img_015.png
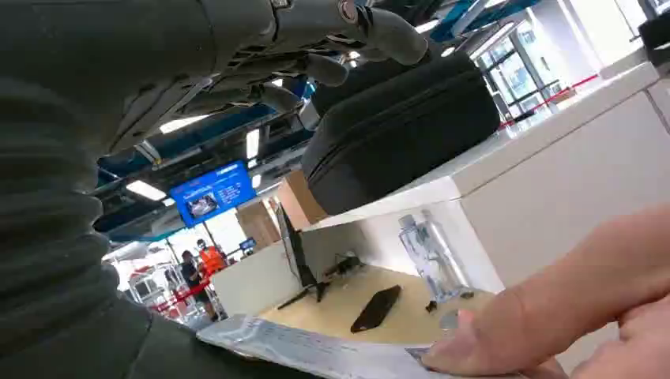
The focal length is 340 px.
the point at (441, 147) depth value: 35.8 cm
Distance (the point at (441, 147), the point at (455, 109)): 4.5 cm
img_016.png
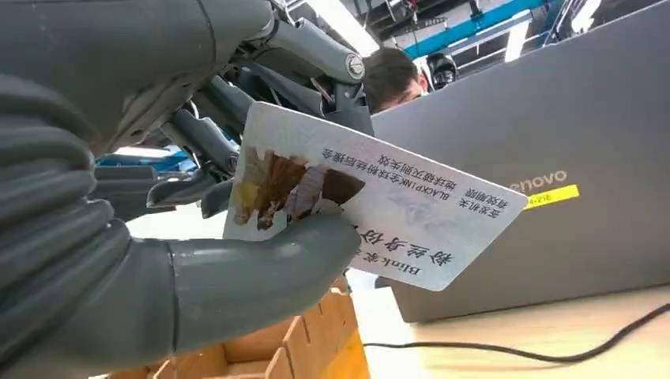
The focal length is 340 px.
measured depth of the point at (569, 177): 33.0 cm
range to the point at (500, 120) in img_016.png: 33.9 cm
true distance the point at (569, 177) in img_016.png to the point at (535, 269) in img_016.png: 10.1 cm
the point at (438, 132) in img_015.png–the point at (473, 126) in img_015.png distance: 4.4 cm
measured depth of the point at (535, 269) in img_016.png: 35.5 cm
